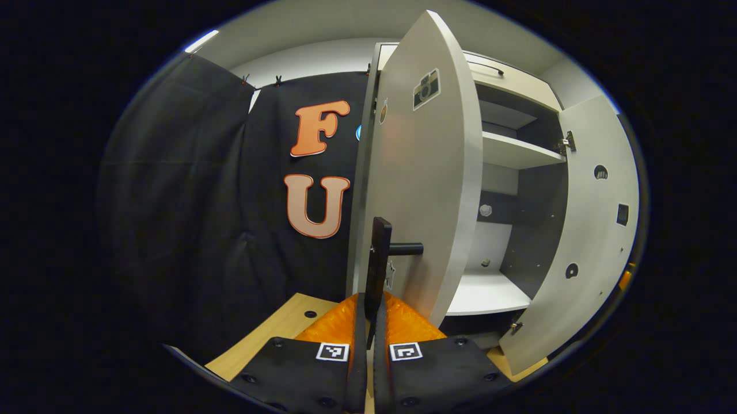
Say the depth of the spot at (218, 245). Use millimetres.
Maybe 664 millimetres.
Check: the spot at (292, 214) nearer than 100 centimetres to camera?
yep
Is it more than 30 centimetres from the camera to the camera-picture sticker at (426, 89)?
nope
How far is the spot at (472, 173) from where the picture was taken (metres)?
About 0.090 metres from the camera.
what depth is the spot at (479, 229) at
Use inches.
That's 22.3 inches.
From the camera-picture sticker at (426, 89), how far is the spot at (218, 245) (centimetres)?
Somewhere around 100.1 centimetres.
